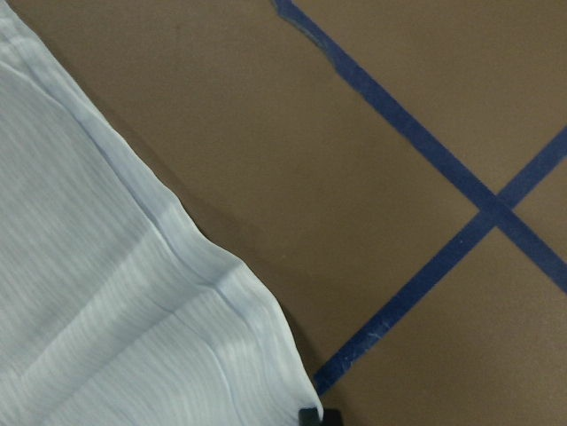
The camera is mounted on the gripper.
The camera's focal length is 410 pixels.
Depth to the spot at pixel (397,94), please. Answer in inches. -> roughly 7.9 inches
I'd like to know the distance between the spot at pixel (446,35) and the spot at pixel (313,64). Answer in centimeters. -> roughly 6.5 centimeters
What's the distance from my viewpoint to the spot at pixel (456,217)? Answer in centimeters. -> roughly 19.7 centimeters
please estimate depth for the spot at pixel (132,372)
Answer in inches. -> roughly 8.1 inches
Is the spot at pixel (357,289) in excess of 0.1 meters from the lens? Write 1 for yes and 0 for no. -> 1
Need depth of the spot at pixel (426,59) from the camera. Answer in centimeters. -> roughly 19.8 centimeters
